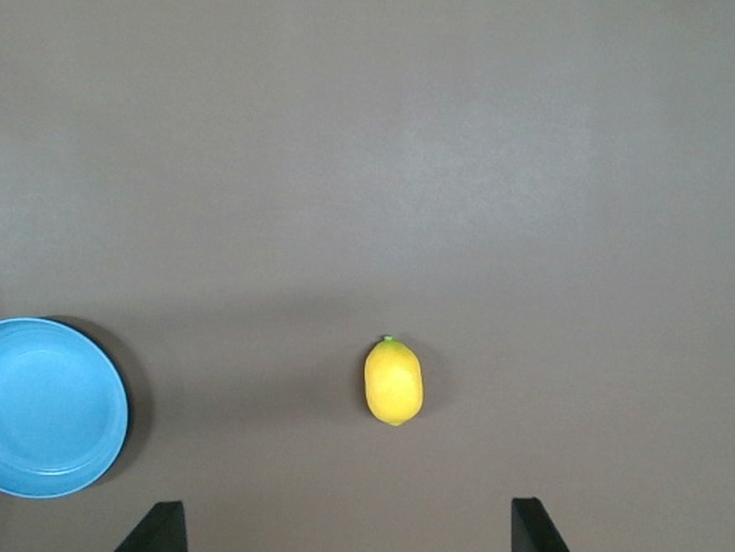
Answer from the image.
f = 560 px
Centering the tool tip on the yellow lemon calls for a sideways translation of 2 cm right.
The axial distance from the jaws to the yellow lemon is 38 cm.
